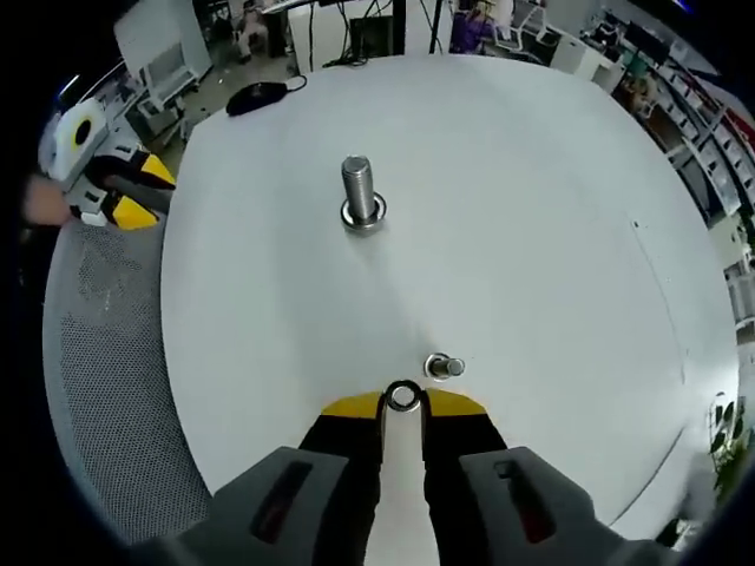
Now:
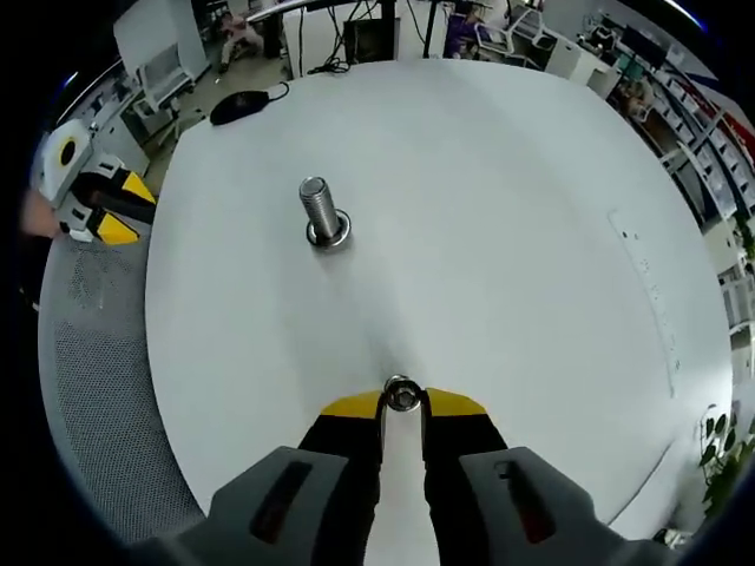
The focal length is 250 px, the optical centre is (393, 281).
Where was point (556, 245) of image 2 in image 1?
[575, 232]
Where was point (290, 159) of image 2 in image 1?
[315, 146]
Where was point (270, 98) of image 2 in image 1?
[289, 89]
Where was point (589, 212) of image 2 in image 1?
[603, 203]
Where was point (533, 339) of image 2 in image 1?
[559, 320]
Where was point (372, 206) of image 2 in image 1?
[402, 191]
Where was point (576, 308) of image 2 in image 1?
[596, 292]
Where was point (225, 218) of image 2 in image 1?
[248, 203]
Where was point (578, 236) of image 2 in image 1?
[595, 225]
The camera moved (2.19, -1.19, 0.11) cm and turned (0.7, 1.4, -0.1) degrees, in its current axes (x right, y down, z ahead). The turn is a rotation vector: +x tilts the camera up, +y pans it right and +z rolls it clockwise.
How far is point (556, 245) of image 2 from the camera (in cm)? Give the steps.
Match in image 1: (575, 232)
Lens distortion: too large to triangulate
Depth by eye ~ 21.2 cm
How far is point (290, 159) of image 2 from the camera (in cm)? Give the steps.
Match in image 1: (315, 146)
Lens distortion: too large to triangulate
Depth by eye ~ 24.0 cm
